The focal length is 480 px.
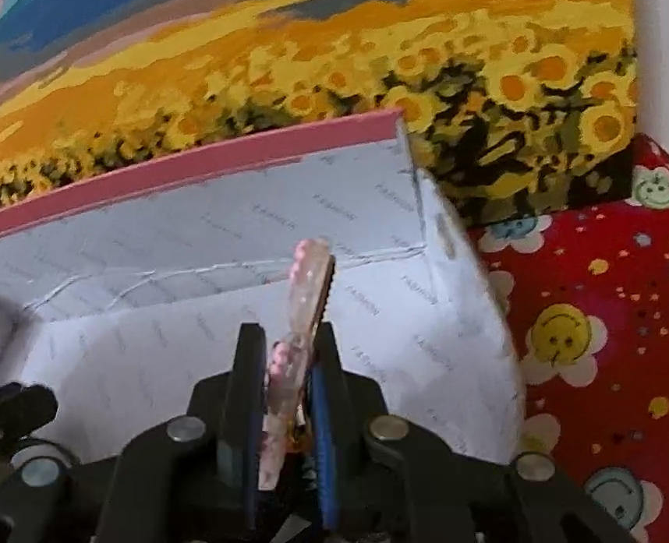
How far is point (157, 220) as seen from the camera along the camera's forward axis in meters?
0.206

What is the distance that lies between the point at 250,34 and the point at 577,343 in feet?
0.610

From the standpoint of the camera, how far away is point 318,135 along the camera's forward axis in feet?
0.557

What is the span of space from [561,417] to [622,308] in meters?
0.057

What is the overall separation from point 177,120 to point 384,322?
132 millimetres

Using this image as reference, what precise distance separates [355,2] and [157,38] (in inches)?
3.44

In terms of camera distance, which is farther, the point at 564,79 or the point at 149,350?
the point at 149,350

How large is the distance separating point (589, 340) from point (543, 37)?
0.416ft

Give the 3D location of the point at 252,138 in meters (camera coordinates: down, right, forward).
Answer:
(-0.050, -0.030, 0.171)

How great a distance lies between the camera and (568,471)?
14.6cm

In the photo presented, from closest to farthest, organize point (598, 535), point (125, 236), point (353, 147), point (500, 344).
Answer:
point (598, 535), point (500, 344), point (353, 147), point (125, 236)

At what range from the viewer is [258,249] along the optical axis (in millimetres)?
224

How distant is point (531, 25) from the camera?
0.553 ft

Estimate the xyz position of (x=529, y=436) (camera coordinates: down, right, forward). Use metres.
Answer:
(0.062, 0.072, 0.159)

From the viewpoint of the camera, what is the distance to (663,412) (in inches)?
5.70

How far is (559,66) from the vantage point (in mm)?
179

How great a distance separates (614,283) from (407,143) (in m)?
0.114

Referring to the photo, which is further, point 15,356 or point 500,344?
point 15,356

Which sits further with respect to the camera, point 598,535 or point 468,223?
point 468,223

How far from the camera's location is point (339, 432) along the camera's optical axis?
8.4cm

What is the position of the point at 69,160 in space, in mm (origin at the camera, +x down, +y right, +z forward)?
(-57, -141, 223)

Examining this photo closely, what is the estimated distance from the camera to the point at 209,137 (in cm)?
21.1

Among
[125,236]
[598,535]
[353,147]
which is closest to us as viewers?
[598,535]
